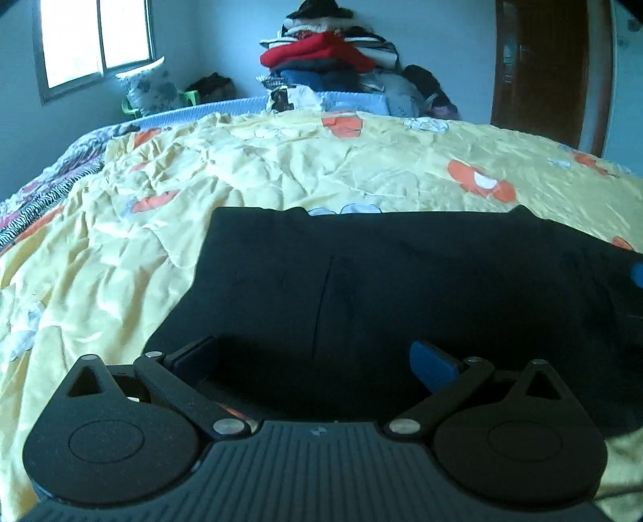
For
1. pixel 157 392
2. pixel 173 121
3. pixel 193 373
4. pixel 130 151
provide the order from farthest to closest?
pixel 173 121, pixel 130 151, pixel 193 373, pixel 157 392

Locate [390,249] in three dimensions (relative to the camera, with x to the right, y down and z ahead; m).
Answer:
(0.050, -0.014, 0.206)

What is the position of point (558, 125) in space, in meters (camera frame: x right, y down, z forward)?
(1.881, -1.140, 1.588)

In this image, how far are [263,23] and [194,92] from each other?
36.62 inches

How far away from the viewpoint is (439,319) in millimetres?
161

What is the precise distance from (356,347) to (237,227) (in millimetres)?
134

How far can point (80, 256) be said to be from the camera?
0.26 m

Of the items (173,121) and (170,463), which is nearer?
(170,463)

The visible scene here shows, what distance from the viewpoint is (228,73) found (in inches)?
89.48

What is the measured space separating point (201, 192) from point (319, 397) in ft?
0.96

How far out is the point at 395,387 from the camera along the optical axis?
0.434 ft

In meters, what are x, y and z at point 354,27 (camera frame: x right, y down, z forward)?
(0.249, -1.693, 1.585)

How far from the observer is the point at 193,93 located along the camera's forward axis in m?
1.80

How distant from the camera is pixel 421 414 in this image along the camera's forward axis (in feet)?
0.21

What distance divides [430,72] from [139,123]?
207.6 centimetres

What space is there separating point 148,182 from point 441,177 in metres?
0.41

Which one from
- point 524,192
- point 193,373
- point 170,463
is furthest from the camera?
point 524,192

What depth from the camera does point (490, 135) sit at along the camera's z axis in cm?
51.6

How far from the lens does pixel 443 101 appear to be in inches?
72.91

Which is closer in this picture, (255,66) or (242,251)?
(242,251)

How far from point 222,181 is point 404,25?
2356 millimetres

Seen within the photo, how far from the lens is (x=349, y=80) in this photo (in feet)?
5.14
